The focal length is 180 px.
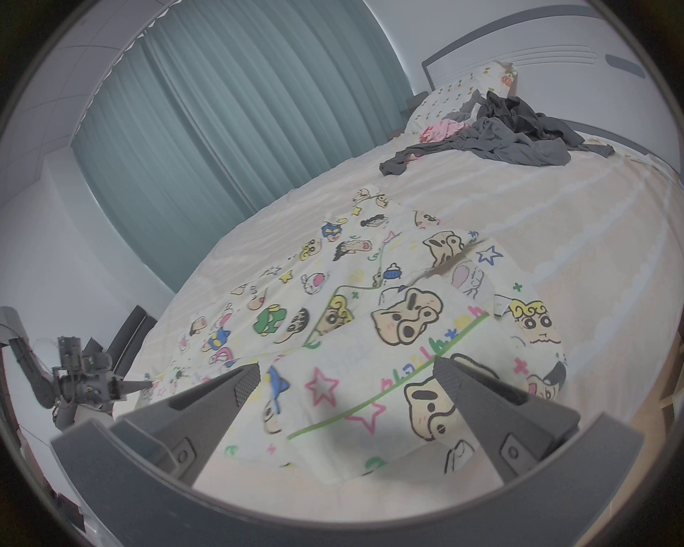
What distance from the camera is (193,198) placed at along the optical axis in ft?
4.37

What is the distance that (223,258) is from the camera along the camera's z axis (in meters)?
0.72

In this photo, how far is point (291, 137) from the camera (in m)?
1.23

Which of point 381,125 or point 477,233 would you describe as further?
point 381,125

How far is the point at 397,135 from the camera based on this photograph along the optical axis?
1.22 meters

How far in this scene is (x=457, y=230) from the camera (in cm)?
16.6

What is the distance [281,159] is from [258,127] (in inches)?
12.91

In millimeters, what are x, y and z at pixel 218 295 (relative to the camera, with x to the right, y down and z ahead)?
(-320, 55, 423)

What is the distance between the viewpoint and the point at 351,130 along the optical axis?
4.123ft

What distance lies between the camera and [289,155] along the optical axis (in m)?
1.30

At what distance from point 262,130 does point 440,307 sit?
169.3cm

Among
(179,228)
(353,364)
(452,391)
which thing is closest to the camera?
(452,391)

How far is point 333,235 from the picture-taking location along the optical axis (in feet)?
1.04

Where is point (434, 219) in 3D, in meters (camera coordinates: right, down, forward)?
(0.115, -0.068, 0.210)

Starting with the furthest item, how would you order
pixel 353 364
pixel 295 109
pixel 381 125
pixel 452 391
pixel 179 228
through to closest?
pixel 179 228, pixel 381 125, pixel 295 109, pixel 353 364, pixel 452 391

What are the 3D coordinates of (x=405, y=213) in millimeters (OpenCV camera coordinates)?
(87, -83, 237)

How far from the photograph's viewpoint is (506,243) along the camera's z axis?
5.92 inches

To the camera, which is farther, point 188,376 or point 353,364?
point 188,376

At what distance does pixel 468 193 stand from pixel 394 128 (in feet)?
5.23

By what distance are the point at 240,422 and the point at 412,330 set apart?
0.17 meters

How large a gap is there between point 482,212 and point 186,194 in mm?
2060

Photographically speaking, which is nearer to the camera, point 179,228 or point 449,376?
point 449,376

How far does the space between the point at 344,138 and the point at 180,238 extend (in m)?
1.85
